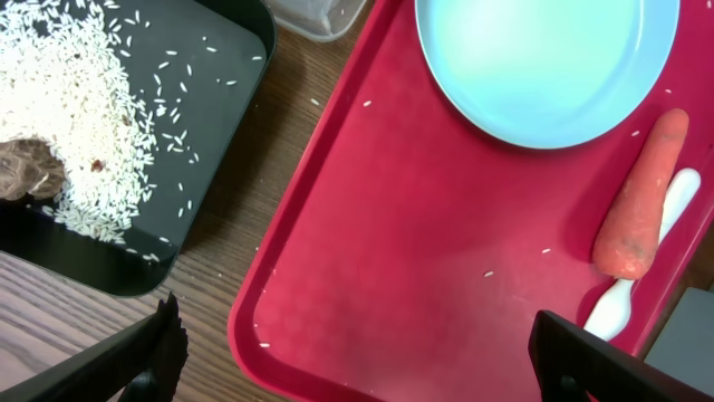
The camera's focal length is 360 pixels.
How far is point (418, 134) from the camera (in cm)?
25.4
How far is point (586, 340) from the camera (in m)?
0.07
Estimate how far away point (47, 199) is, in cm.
22.8
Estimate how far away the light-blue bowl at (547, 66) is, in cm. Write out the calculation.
Physical size ≈ 16.1 cm
Edges: (433, 74), (658, 74)
Size in pixels = 658 − 433 = 225 px
Depth = focal length × physical size / size in pixels = 360 × 16.1 / 225 = 25.8 cm
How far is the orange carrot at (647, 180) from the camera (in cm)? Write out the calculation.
Physical size ≈ 13.0 cm
Edges: (616, 276), (671, 110)
Size in pixels = √((671 − 616)² + (276 − 110)²) = 175 px
Depth = focal length × physical size / size in pixels = 360 × 13.0 / 175 = 26.7 cm
